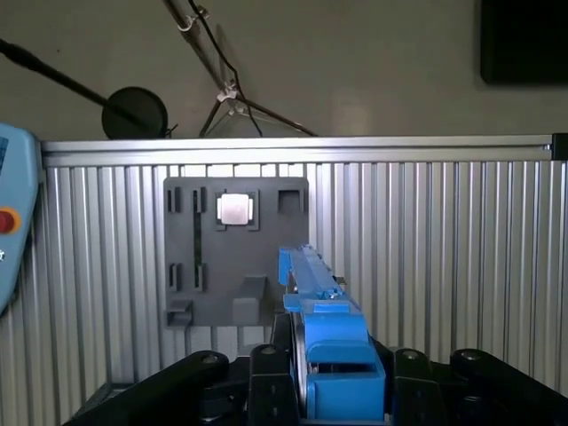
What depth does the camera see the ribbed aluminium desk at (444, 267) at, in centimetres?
Maybe 51.4 cm.

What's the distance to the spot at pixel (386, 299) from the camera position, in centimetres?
51.5 cm or so.

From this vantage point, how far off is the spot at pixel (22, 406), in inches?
The camera is 20.2 in from the spot at pixel (22, 406).

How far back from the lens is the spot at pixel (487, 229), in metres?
Approximately 0.514 m.

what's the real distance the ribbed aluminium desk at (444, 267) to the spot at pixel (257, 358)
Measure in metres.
Roughly 0.477 m.

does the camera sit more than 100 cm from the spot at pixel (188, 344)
No

